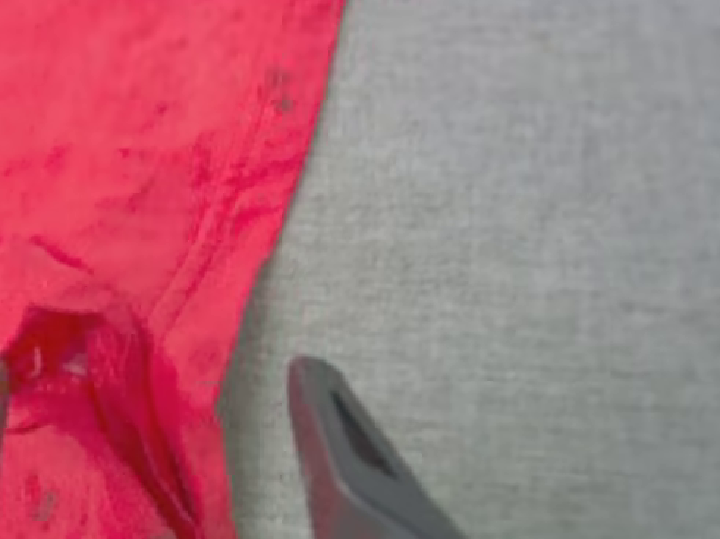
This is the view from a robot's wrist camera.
| depth reading for the spot at (x=151, y=516) (millimeters) | 139 |
| estimated depth of the spot at (x=21, y=154) (millimeters) | 173 |
| closer to camera (the spot at (x=709, y=425) vs the spot at (x=666, y=123)) | spot at (x=709, y=425) |
| the spot at (x=682, y=435) camera depth (millimeters) | 160 |
| the spot at (x=324, y=305) distance from lens (millimeters) | 165 |
| the spot at (x=203, y=135) camera depth (millimeters) | 177 |
